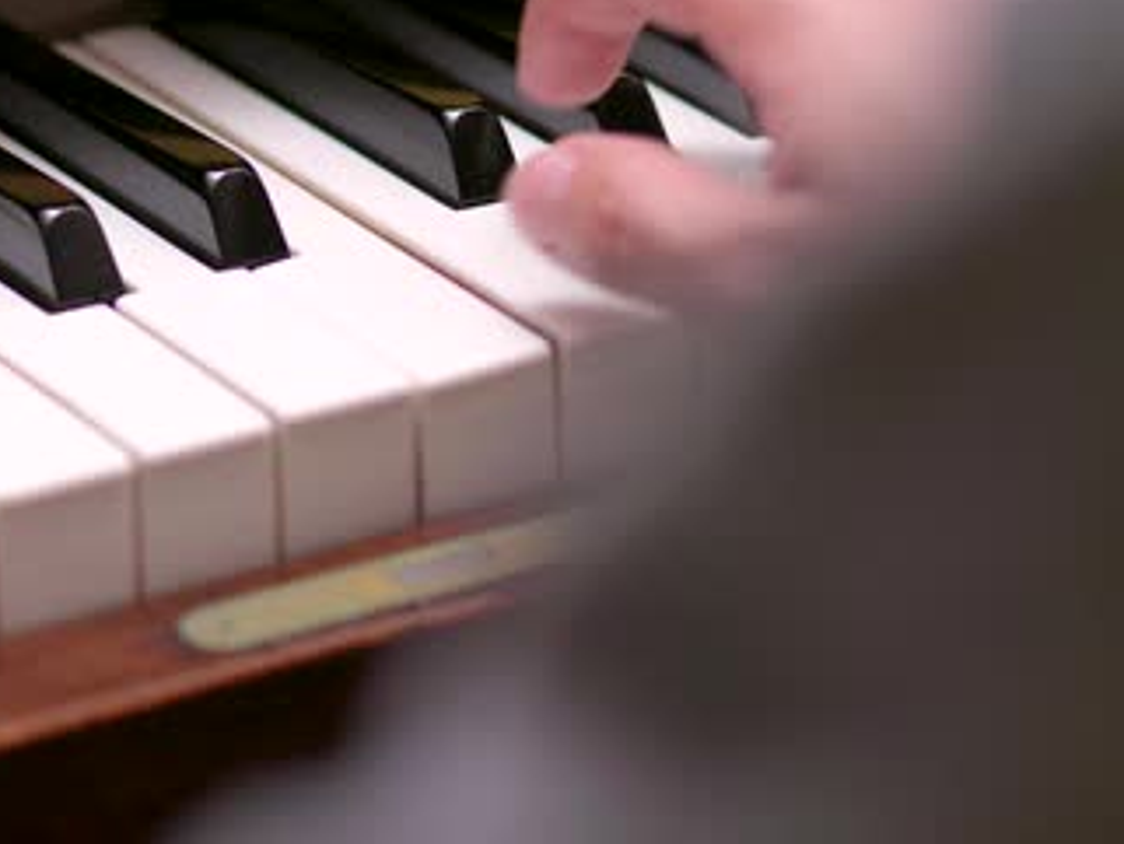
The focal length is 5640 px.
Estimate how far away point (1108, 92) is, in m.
0.64
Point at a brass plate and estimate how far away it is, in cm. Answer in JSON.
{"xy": [372, 590], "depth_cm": 89.9}
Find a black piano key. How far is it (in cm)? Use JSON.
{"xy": [460, 33], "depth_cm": 106.8}
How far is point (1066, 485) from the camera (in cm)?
65.0
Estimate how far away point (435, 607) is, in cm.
89.6
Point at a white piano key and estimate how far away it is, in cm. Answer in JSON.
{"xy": [449, 239], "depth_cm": 97.1}
